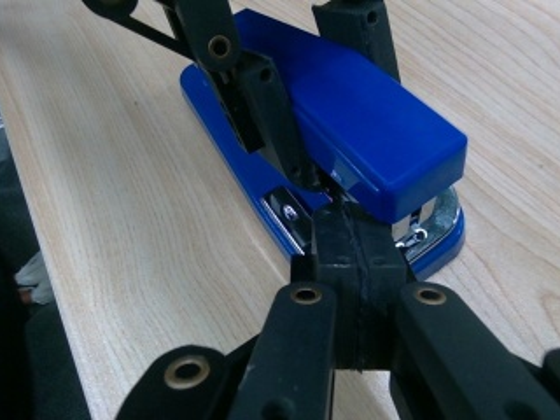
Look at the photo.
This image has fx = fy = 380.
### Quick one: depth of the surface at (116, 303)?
approx. 13.4cm

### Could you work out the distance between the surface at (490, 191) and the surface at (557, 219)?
approx. 2.3cm

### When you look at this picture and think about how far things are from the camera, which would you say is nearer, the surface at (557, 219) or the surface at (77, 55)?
the surface at (557, 219)

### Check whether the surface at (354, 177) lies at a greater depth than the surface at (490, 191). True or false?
false

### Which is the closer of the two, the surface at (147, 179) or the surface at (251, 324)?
the surface at (251, 324)

